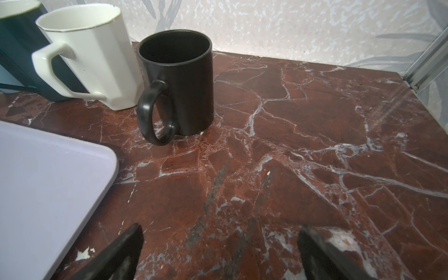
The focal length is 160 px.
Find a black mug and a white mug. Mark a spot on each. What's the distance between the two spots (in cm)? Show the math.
Black mug: at (175, 53), depth: about 20.6 cm
White mug: at (84, 31), depth: about 16.2 cm
Gap across the image: about 8.1 cm
Depth gap = 20.6 - 16.2 = 4.4 cm
Total distance = sqrt(gap across the image^2 + depth gap^2) = sqrt(8.1^2 + 4.4^2) = 9.2 cm
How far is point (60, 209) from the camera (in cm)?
16.0
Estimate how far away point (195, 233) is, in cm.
15.1
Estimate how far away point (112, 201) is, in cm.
16.8
